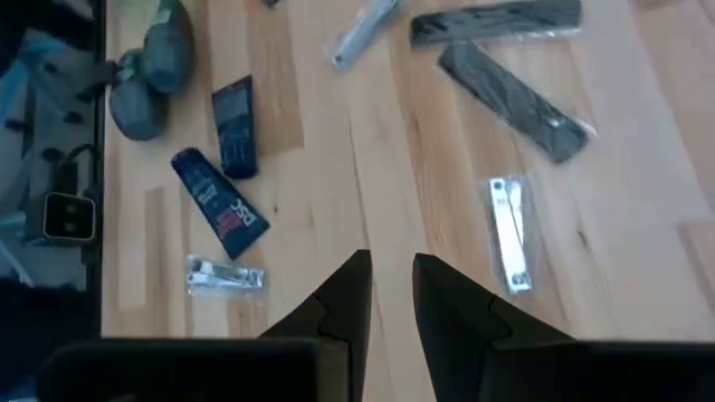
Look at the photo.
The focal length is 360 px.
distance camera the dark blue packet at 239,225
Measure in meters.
The depth is 0.311 meters.
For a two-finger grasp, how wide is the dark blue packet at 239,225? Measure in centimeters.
3.4 centimeters, roughly.
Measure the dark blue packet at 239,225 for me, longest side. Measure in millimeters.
I'd say 102 millimeters.
